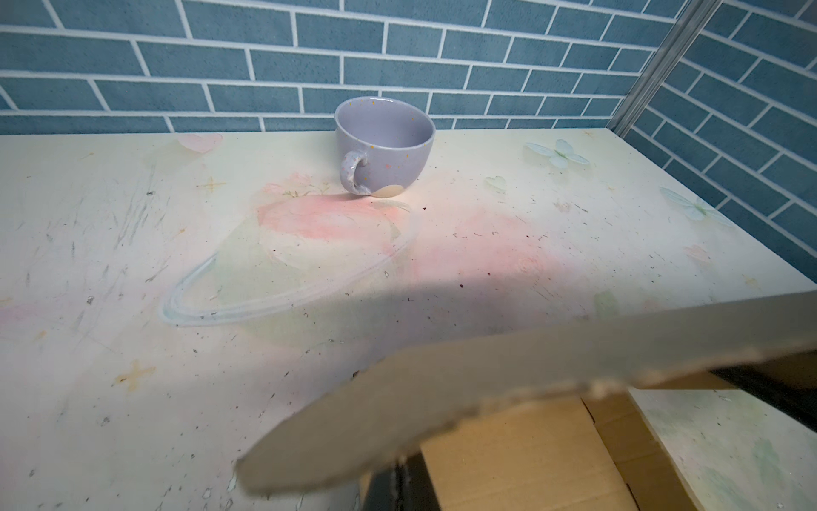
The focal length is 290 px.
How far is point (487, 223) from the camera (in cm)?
38.1
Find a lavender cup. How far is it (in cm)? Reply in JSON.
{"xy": [384, 132], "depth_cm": 39.4}
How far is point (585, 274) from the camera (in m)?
0.352
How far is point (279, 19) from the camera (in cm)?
37.3
